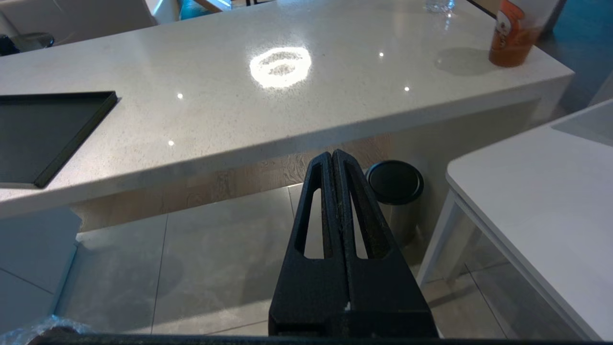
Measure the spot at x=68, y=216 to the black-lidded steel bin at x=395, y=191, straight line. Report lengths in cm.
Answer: 126.2 cm
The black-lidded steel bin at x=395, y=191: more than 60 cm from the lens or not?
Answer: Yes.
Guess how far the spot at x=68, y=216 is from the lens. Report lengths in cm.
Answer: It's roughly 120.0 cm from the lens.
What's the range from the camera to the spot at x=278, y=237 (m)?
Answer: It's roughly 1.242 m from the lens.
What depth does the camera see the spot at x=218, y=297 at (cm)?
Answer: 111.1 cm, roughly.
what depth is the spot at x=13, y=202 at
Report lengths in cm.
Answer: Around 44.3 cm.
